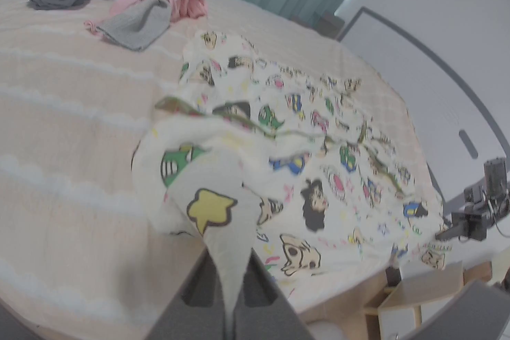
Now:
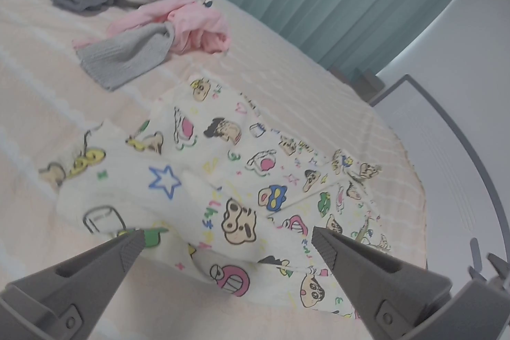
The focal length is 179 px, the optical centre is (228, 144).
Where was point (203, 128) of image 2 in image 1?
[226, 64]
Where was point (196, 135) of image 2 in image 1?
[224, 68]
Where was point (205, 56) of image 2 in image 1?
[194, 21]
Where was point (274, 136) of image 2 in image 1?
[274, 66]
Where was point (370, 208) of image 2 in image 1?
[363, 113]
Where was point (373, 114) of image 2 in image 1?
[341, 47]
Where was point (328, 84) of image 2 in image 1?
[294, 30]
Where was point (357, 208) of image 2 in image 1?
[353, 114]
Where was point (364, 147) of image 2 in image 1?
[341, 73]
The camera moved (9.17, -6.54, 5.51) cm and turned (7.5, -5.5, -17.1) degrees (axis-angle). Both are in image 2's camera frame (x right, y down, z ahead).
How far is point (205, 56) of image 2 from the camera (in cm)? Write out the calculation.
Match in image 1: (194, 21)
Lens distortion: too large to triangulate
Depth by eye: about 37.0 cm
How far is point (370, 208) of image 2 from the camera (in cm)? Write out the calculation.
Match in image 1: (363, 113)
Lens distortion: too large to triangulate
Depth by eye: about 34.0 cm
